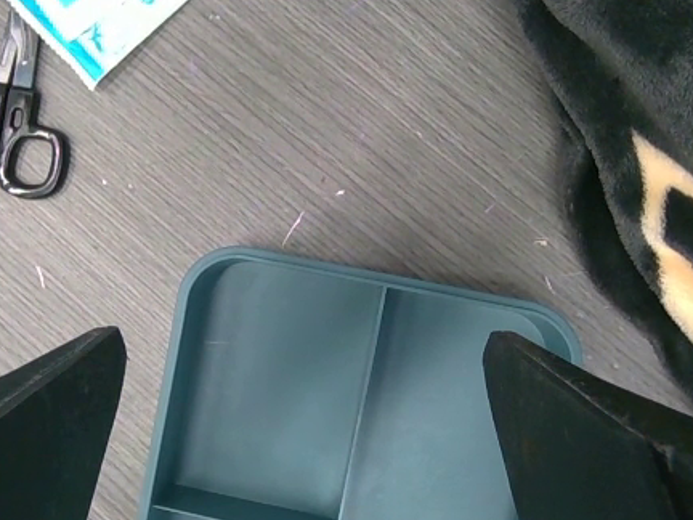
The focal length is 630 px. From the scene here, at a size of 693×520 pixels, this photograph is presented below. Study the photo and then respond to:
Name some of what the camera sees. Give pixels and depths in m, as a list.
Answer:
- divided tray (263, 406): 0.268 m
- dark plush pillow (672, 39): 0.184 m
- wood-grain table (352, 101): 0.270 m

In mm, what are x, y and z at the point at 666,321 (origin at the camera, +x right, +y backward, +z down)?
(127, -257, 25)

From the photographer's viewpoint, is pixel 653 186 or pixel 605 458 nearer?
pixel 605 458

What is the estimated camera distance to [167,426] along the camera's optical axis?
0.25 m

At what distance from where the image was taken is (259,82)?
27.0 centimetres

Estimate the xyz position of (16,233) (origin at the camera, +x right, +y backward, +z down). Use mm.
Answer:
(-146, -271, -12)

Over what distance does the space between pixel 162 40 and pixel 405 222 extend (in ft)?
0.43

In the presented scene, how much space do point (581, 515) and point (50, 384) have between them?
91 millimetres

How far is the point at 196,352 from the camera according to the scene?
0.869 feet

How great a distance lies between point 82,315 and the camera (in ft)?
0.89

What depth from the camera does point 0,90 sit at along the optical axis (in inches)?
10.49

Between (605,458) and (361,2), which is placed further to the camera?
(361,2)

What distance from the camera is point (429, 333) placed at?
0.27 meters

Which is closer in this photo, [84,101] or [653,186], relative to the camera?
[653,186]

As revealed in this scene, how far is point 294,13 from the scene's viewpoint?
0.887 feet

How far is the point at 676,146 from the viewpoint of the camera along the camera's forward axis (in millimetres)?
214

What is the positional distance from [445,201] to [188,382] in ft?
0.44

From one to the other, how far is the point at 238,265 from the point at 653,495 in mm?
209
